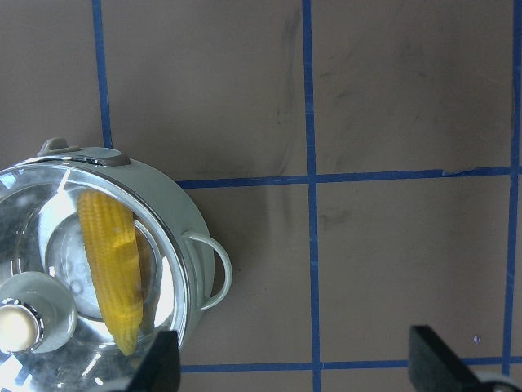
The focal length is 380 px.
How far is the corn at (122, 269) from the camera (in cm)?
36.4
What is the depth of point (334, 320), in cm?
47.0
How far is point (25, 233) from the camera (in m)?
0.416
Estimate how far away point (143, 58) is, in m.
0.438
